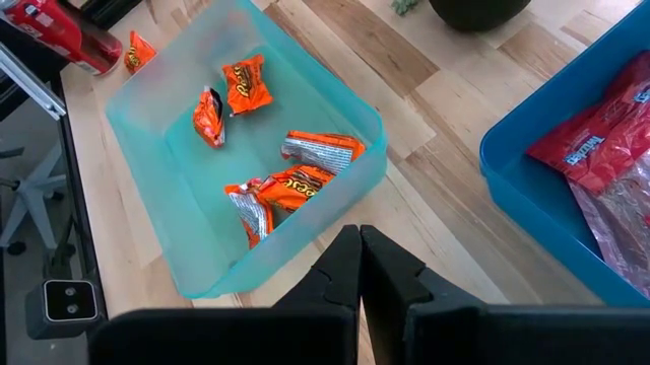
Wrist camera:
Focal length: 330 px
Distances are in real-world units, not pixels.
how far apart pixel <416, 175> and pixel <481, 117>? 72 mm
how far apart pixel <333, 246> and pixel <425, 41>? 287 mm
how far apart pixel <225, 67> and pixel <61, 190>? 1898 mm
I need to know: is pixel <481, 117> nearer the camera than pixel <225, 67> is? Yes
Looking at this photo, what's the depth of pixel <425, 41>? 313 mm
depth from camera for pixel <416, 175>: 269 mm
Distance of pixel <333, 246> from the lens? 86 mm
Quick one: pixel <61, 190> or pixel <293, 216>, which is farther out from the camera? Pixel <61, 190>
